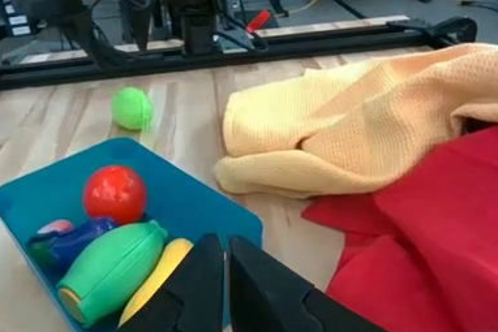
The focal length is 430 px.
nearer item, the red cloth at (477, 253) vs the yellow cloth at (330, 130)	the red cloth
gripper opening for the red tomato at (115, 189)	4.9 cm
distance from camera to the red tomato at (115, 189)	33.1 cm
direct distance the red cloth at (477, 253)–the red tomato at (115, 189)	23.8 cm
